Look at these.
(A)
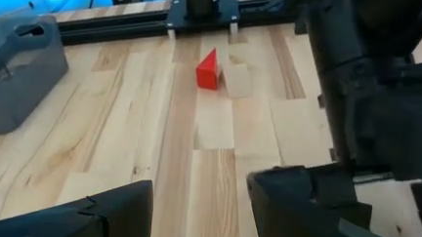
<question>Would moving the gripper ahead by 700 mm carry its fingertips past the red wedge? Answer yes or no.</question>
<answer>Yes</answer>
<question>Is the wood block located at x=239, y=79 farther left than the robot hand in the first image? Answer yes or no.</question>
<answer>No</answer>
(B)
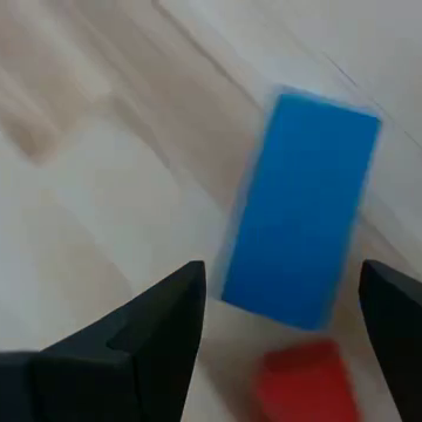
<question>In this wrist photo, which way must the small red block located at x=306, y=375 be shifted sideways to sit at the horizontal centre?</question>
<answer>Left</answer>
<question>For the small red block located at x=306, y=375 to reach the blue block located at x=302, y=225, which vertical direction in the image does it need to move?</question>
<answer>Up</answer>
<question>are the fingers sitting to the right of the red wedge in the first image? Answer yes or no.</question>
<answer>No</answer>
